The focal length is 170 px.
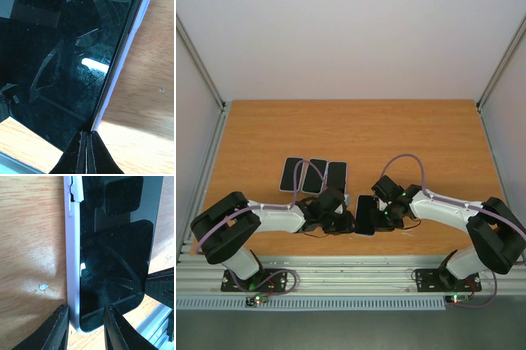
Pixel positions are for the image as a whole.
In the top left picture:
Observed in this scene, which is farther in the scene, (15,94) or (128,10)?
(15,94)

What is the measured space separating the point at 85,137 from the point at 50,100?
0.032 m

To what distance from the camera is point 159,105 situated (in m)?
0.091

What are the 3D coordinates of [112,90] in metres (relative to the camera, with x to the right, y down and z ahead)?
(0.014, 0.002, 0.093)

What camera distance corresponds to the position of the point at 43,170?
0.529 feet

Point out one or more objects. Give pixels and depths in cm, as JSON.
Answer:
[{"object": "case", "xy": [124, 54], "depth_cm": 8.1}, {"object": "phone", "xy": [56, 63], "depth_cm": 9.1}]

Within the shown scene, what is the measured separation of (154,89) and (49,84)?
0.058 m

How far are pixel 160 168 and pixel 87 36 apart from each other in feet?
0.310

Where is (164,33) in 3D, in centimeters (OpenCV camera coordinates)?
(3.5, -2.4, 7.5)

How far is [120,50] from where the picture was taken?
0.077m

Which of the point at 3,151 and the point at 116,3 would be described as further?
the point at 3,151

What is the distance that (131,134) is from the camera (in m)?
0.106

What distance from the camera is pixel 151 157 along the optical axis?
109mm

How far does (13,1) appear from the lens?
0.276ft

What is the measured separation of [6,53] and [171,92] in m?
0.095

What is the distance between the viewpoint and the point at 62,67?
90 mm

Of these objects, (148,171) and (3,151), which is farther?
(3,151)

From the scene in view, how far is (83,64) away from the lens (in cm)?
8.5
